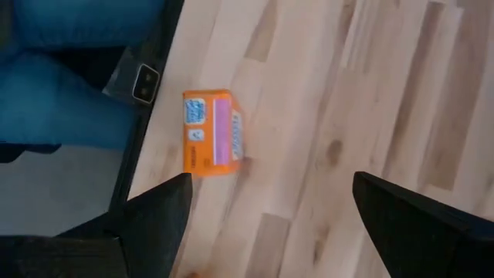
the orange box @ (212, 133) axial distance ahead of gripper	9.9 centimetres.
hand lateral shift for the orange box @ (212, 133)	4.3 centimetres to the left.
